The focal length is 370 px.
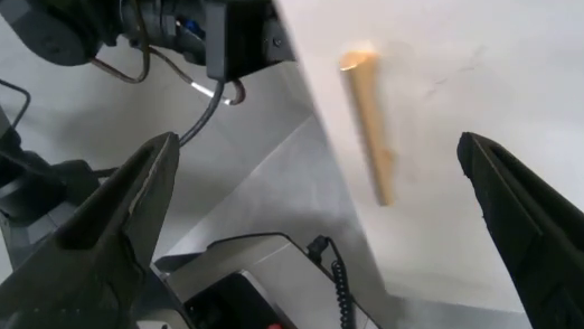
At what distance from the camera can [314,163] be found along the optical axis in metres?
0.995

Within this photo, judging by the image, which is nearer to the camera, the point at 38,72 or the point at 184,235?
the point at 38,72

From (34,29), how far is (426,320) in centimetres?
76.1

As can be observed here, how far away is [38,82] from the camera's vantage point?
602 millimetres

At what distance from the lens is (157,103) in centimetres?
75.2

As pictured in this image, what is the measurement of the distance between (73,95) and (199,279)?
39.9 centimetres

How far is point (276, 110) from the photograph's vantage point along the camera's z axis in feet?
3.186

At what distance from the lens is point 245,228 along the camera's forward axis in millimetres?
970

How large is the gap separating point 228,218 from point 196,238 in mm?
103

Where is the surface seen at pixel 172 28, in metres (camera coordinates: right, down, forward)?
(-0.106, -0.121, 0.323)

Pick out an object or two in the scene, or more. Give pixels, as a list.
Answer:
- brass handle (369, 130)

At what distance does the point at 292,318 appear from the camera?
0.639 meters

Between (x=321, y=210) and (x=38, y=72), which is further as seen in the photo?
(x=321, y=210)

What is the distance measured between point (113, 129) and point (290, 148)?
0.473m

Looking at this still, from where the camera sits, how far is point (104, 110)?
695 mm

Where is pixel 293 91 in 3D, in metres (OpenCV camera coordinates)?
(0.006, -0.193, 0.964)

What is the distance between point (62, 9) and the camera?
0.310m

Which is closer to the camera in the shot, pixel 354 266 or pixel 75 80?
pixel 75 80
